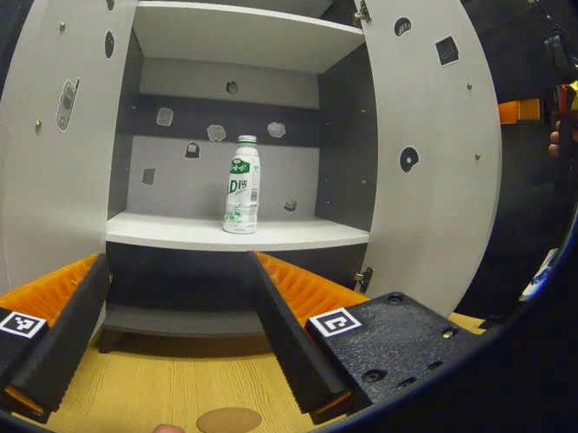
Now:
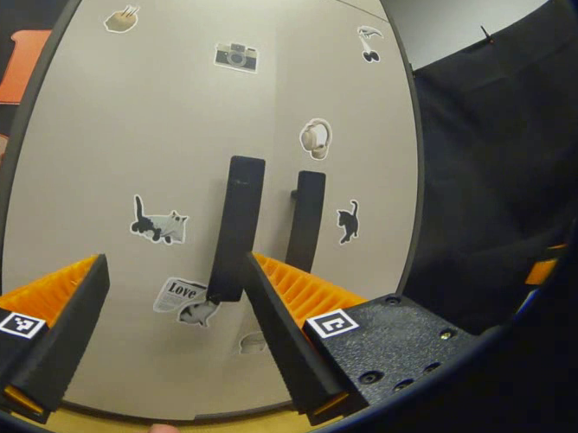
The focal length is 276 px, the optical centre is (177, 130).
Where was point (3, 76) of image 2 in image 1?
hidden
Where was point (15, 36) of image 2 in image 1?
hidden
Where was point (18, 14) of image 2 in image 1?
hidden
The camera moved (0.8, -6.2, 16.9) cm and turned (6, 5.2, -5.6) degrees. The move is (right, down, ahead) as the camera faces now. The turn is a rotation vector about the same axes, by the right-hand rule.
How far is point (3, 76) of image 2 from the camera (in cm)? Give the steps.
Match in image 1: hidden, so can't triangulate
Estimated depth ≈ 72.8 cm
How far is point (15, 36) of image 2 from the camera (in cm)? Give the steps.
Match in image 1: hidden, so can't triangulate
Estimated depth ≈ 76.9 cm
